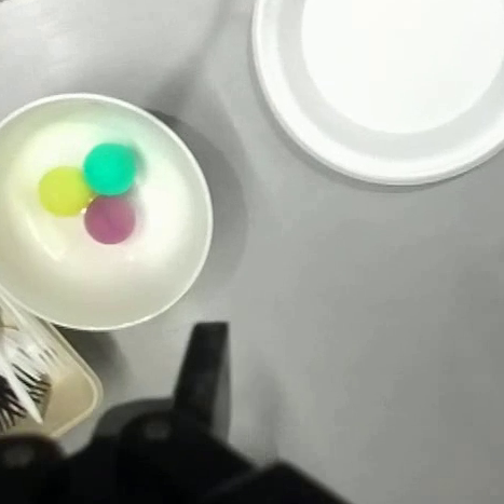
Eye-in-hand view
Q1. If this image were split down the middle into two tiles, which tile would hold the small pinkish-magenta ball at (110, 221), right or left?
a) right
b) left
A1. b

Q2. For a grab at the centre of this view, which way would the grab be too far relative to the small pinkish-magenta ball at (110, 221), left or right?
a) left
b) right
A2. b

